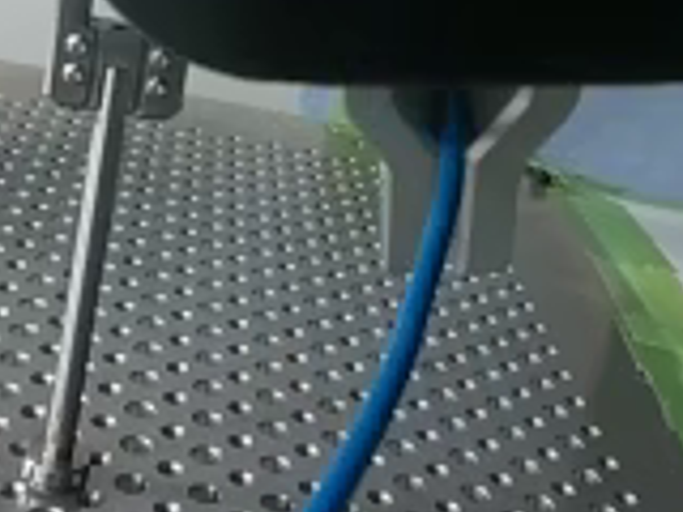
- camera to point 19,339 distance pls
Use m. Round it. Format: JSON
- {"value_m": 0.41}
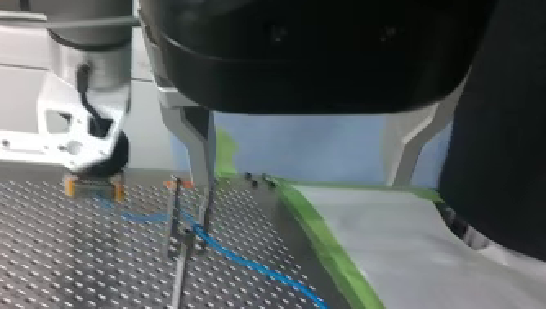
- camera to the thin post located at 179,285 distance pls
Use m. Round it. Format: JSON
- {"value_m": 0.37}
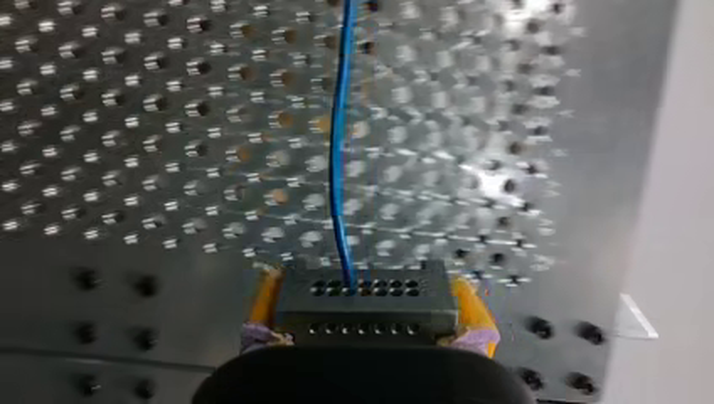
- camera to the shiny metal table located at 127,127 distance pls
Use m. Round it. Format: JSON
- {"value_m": 0.25}
